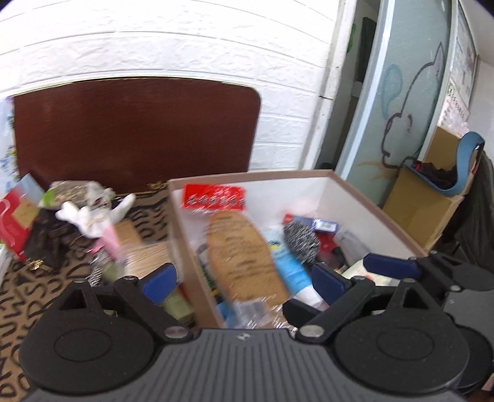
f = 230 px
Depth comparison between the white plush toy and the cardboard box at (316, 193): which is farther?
The cardboard box.

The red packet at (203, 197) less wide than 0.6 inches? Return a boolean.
False

